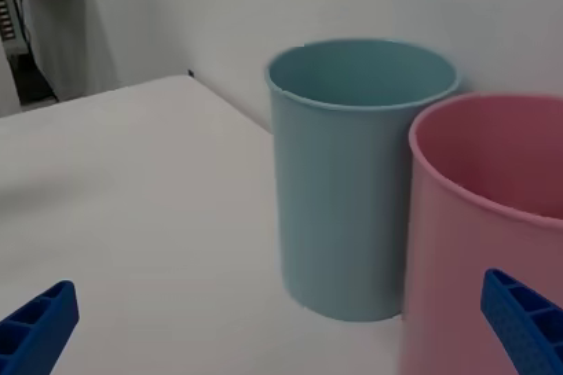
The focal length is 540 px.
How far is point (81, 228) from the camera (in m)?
0.639
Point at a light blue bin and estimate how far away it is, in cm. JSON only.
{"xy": [340, 129], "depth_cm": 39.9}
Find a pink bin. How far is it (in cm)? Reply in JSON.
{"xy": [536, 191], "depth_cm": 41.7}
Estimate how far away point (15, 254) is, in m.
0.601
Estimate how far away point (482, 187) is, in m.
0.430
